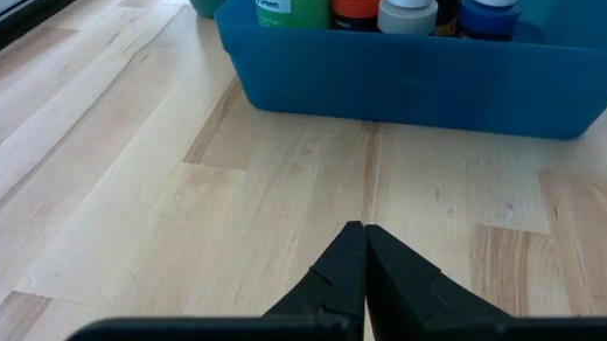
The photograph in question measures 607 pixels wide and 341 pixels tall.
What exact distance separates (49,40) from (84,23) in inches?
1.48

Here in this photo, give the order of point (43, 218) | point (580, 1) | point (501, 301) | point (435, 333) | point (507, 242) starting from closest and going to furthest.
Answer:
point (435, 333) < point (501, 301) < point (507, 242) < point (43, 218) < point (580, 1)

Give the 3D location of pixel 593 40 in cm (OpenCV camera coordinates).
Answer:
(20.2, -9.1, 24.8)

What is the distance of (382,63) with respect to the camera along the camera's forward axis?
219 mm

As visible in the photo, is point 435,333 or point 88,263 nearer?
point 435,333

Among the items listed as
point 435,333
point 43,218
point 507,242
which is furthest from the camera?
point 43,218

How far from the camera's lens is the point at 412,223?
0.20m

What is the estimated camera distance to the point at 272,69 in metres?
0.24

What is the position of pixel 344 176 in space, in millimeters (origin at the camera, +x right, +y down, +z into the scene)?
(26, 4, 230)

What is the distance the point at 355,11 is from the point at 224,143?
0.12m

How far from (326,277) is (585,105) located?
221mm

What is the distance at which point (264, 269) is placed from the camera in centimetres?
19.2

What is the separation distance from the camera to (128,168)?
0.25 m

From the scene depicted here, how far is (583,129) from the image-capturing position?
0.739 ft

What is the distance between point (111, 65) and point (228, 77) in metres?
0.11

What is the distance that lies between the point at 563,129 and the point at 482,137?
48mm

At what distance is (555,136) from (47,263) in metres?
0.31

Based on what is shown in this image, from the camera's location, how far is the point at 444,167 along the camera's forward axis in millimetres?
229

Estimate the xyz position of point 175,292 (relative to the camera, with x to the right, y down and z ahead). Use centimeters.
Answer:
(-6.2, 5.9, 18.8)

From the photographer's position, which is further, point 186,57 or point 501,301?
point 186,57

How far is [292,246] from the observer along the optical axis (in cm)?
20.0

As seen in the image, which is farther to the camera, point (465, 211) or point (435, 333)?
point (465, 211)

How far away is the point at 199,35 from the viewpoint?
36.3 centimetres
